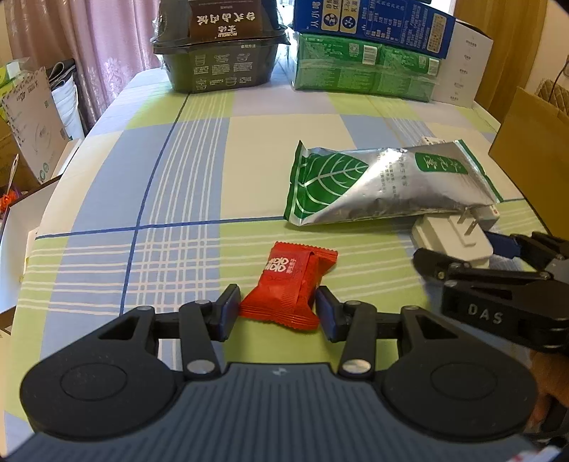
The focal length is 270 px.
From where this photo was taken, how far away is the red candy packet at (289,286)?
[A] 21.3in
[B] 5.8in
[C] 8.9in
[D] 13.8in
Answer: [B] 5.8in
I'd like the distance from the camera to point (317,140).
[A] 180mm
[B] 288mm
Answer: [B] 288mm
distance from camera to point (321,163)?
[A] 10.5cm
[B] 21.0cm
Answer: [B] 21.0cm
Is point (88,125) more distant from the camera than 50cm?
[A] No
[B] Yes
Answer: [B] Yes
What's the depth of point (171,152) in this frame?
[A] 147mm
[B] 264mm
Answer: [B] 264mm
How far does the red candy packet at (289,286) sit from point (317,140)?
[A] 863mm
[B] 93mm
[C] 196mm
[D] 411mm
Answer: [C] 196mm
